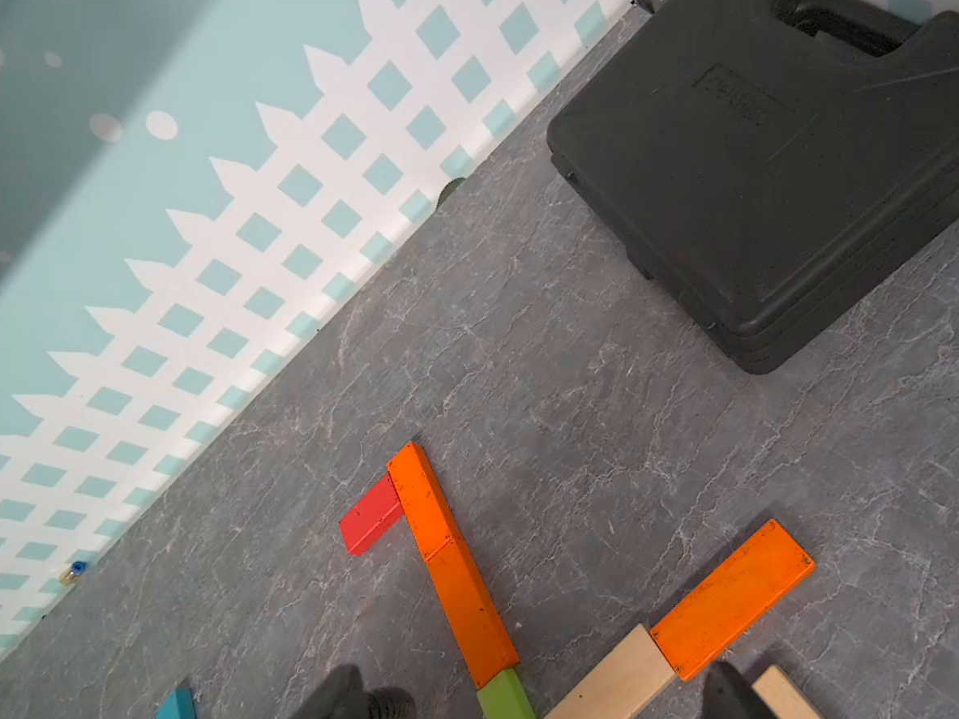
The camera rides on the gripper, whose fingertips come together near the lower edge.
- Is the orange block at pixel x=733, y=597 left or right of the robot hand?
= right
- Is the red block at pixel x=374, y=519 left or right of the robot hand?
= left
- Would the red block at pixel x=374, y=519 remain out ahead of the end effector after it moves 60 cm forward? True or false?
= False.
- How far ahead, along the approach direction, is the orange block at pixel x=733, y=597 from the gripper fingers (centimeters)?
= 15.1
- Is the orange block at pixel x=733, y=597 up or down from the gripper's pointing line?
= down
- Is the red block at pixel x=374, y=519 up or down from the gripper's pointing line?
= down
